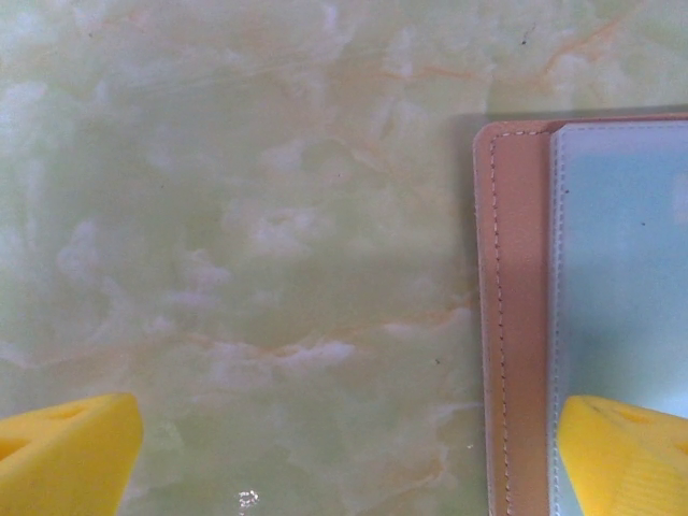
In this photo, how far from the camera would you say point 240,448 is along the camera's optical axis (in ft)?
0.335

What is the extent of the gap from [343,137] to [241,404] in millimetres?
70

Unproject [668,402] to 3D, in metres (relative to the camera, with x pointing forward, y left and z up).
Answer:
(0.094, -0.072, -0.032)

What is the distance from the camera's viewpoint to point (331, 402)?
102 mm

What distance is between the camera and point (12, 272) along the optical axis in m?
0.104

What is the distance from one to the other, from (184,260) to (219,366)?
0.027 m

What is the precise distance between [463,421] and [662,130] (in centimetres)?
8.0

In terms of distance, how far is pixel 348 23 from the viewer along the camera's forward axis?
0.103m

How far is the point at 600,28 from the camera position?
10.2 centimetres

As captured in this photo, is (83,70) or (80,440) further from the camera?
(83,70)

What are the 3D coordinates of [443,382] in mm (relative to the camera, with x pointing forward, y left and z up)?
(101, -24, -30)

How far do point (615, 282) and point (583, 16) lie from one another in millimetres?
65

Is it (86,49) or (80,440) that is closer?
(80,440)

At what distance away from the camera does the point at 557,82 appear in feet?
0.334

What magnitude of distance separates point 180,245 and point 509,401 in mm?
87

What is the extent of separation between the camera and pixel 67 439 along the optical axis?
0.070 metres

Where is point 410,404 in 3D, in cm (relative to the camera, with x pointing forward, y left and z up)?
(10.1, -1.6, -3.5)

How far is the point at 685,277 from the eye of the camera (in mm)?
91

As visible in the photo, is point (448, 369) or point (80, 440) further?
point (448, 369)

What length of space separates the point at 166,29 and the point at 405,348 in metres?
0.099

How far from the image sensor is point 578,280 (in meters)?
0.094
